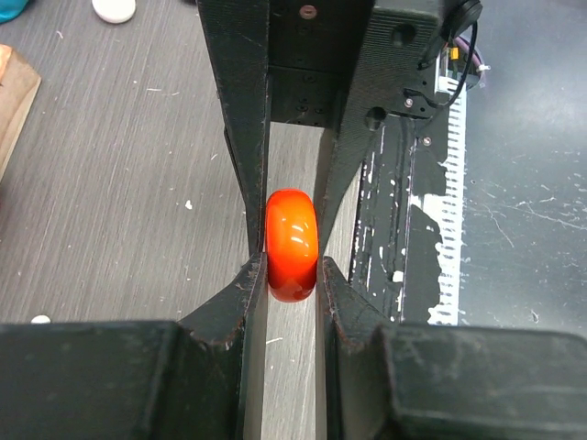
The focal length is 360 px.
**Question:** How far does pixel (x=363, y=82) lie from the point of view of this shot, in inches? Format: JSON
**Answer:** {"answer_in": 5.0}

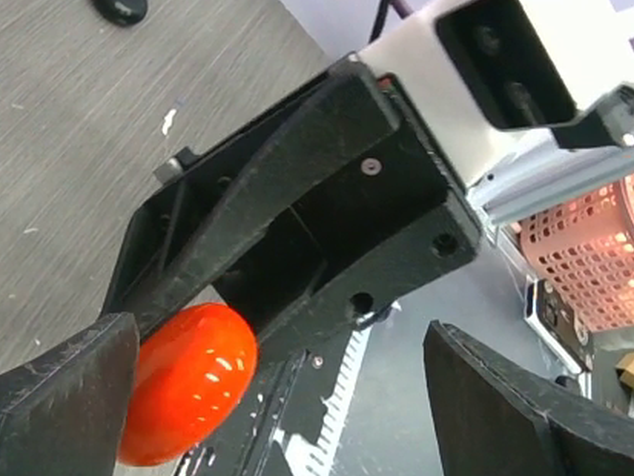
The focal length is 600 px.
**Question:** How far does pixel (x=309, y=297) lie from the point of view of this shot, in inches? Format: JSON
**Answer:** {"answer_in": 7.3}

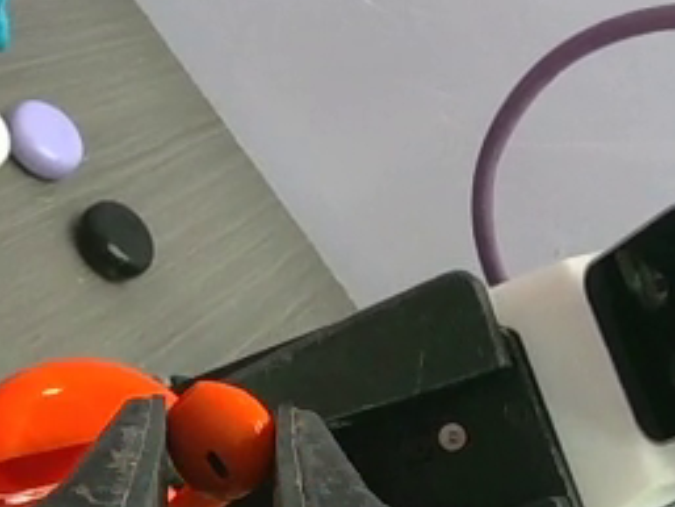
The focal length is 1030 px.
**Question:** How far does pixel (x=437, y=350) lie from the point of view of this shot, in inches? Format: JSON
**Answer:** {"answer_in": 8.2}

